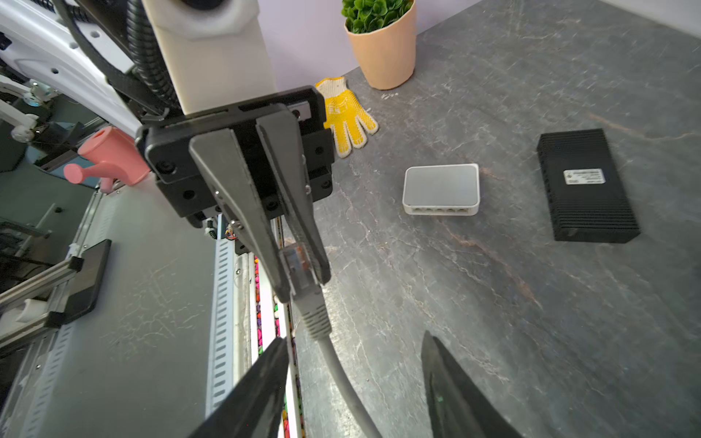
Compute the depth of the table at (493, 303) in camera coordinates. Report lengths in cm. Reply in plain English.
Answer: Looks like 28.8cm.
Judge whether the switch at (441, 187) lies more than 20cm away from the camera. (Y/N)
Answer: Y
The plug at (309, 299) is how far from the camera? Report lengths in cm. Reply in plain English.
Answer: Somewhere near 10.9cm.
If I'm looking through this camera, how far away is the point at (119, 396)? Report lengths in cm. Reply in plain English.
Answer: The depth is 38.9cm.
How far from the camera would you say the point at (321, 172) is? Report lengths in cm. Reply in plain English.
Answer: Somewhere near 17.9cm.
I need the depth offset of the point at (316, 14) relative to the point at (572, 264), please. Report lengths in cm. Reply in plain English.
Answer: 25.9cm, approximately.
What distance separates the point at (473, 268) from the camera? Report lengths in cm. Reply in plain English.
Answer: About 31.3cm.
